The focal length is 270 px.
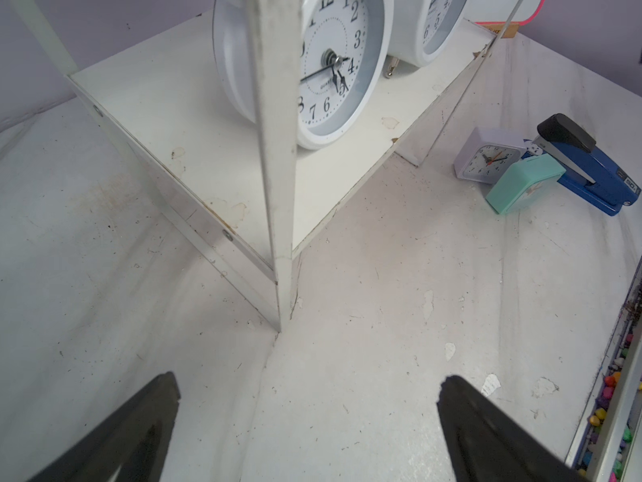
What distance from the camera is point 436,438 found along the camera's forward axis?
0.26 metres

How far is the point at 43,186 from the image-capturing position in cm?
32.1

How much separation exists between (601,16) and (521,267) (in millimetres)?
541

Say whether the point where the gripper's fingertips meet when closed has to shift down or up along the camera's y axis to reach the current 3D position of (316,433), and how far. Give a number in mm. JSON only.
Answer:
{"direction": "down", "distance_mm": 114}

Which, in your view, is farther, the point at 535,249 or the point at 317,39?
the point at 535,249

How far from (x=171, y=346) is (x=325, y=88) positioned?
0.850ft

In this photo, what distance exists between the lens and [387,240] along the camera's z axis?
33.9cm

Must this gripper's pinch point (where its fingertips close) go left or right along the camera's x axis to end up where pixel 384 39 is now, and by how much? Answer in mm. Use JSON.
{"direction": "right", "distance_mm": 37}

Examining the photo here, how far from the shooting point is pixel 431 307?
0.31 metres

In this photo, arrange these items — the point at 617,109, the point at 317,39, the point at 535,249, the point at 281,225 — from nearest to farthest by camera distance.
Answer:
the point at 281,225 → the point at 317,39 → the point at 535,249 → the point at 617,109

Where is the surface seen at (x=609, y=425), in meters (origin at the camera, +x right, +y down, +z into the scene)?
(0.288, 0.173, 0.281)

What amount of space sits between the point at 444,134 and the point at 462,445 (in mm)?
439

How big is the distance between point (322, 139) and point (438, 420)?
26.4 cm

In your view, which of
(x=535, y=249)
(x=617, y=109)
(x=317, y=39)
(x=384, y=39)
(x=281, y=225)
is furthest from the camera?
(x=617, y=109)

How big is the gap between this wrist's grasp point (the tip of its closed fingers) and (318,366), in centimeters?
18.7

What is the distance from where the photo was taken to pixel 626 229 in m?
0.38

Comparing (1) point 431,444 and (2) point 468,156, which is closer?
(1) point 431,444

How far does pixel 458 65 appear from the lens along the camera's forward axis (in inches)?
8.96

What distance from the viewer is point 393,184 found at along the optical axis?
37.7cm

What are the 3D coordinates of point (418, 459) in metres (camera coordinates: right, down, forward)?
(0.087, 0.183, 0.247)

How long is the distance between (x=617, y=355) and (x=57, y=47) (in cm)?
57.4

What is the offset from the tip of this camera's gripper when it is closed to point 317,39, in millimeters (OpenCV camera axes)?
(1, -136, 28)

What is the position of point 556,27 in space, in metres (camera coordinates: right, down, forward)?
(0.482, -0.411, 0.565)

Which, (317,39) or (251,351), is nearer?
(317,39)

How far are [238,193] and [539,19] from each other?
0.78 metres

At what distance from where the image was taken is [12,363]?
24.4 cm

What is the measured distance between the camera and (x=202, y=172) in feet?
0.51
